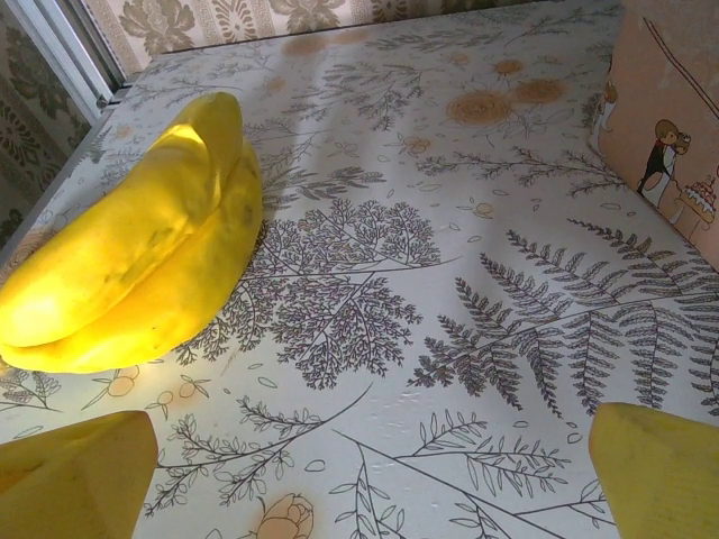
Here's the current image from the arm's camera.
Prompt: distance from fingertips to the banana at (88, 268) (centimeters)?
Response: 11 cm

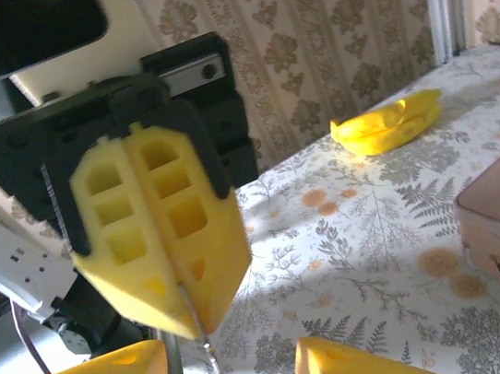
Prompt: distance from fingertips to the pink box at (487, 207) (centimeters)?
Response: 32 cm

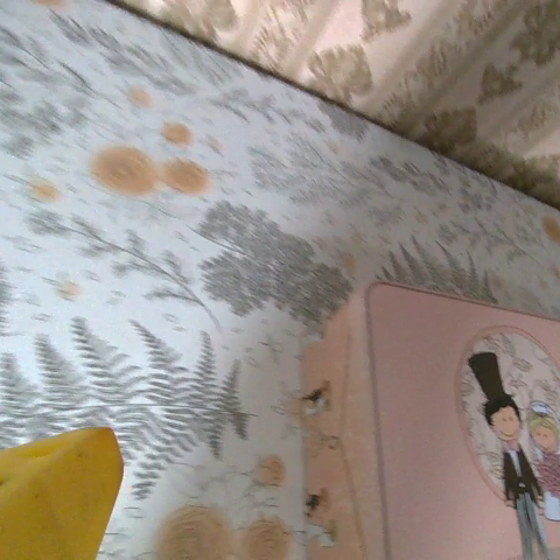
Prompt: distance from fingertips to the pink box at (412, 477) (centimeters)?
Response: 15 cm

